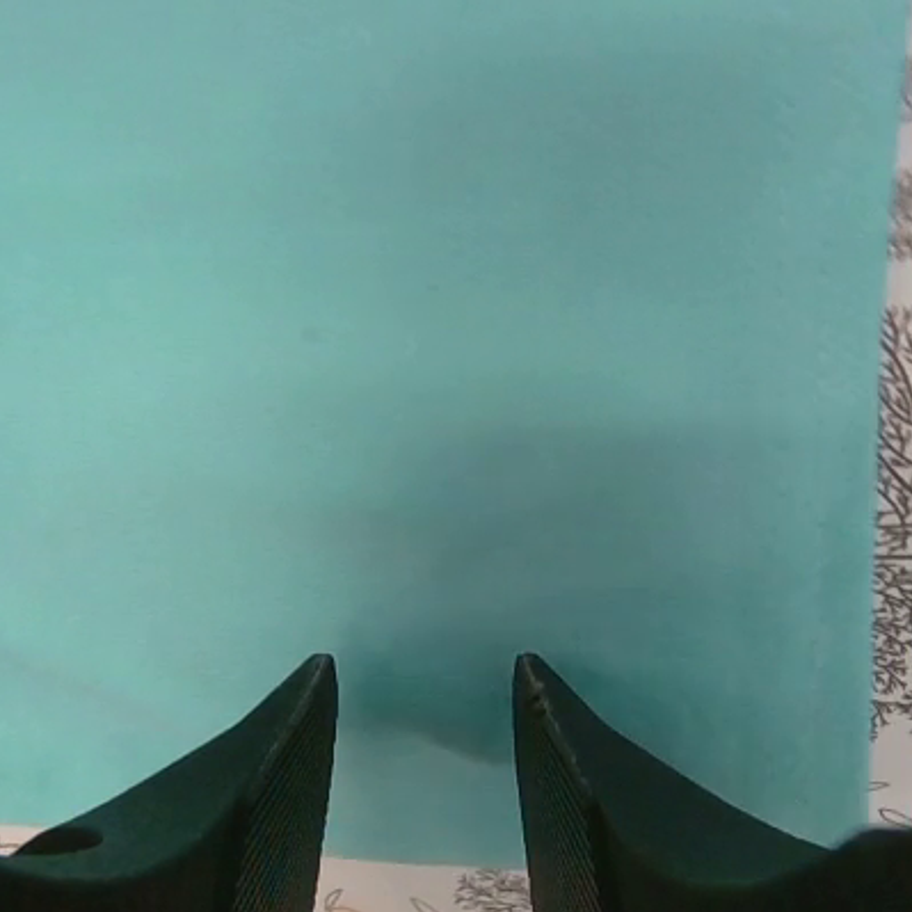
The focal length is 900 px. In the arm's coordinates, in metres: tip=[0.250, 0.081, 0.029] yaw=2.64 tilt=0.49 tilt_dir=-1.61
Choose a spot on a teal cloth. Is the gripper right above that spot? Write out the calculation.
Teal cloth: pixel (168, 348)
Going straight down, the gripper lands at: (448, 616)
Error right in the image: about -0.050 m
Error up in the image: about 0.047 m
Image right, in the arm's axes = (cos(yaw), sin(yaw)) = (cos(2.64), sin(2.64)) = (-0.877, 0.481)
Image up, in the arm's axes = (-sin(yaw), cos(yaw)) = (-0.481, -0.877)
Move = error right * image right + error up * image up = -0.050 * (-0.877, 0.481) + 0.047 * (-0.481, -0.877) = (0.021, -0.065) m
New position = tip + move = (0.250, 0.081) + (0.021, -0.065) = (0.271, 0.016) m
Distance to move = sqrt(0.021^2 + (-0.065)^2) = 0.068 m
Lined up (within 0.02 m)? 0.068 >= 0.02, so no
